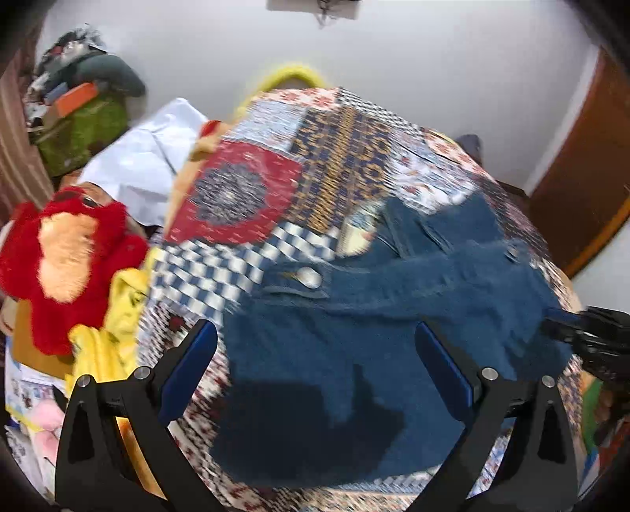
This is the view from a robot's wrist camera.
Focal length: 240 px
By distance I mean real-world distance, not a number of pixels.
distance from the point at (x=302, y=152) to the point at (x=405, y=75)?
Answer:
About 1095mm.
distance from the point at (x=480, y=179) to the point at (x=506, y=156)?
Answer:
About 1530mm.
distance from the point at (x=411, y=118) to the point at (x=220, y=357)?
Answer:
About 1498mm.
